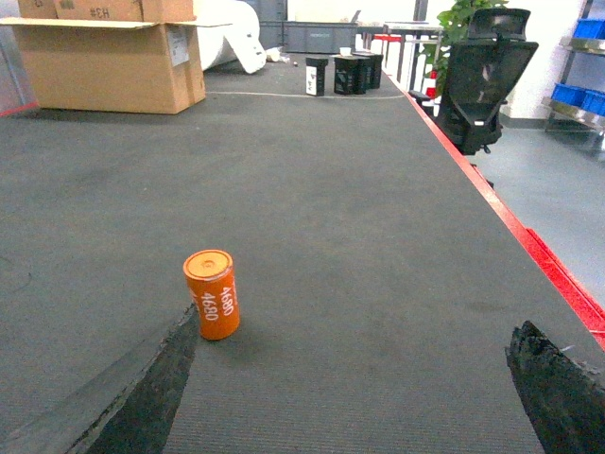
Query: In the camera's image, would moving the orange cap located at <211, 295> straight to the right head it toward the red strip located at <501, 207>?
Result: yes
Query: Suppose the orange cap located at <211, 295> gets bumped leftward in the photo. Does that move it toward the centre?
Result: no
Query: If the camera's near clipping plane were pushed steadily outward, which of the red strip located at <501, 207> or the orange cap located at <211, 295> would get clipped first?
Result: the orange cap
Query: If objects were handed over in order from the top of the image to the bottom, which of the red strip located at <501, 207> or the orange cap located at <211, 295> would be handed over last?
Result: the orange cap
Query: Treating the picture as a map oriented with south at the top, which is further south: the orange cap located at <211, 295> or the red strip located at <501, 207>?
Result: the red strip
